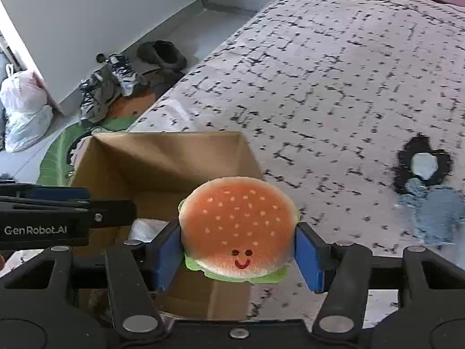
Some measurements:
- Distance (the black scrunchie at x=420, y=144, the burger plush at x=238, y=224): 26.4 centimetres
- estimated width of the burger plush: 4.6 centimetres
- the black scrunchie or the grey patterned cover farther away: The grey patterned cover
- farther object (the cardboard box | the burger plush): The cardboard box
